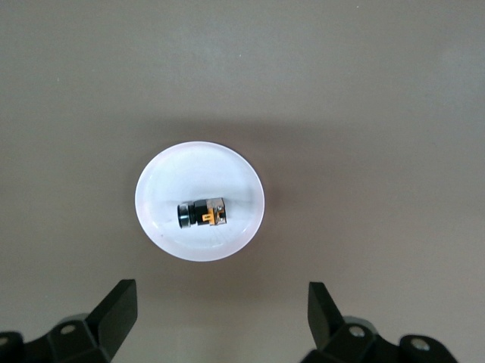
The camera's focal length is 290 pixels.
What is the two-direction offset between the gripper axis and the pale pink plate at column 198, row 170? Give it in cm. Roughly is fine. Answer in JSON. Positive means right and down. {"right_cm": -5, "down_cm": -5}
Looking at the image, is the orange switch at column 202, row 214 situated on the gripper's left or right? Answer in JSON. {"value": "left"}
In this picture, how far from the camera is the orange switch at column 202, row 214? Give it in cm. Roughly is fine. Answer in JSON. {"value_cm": 41}
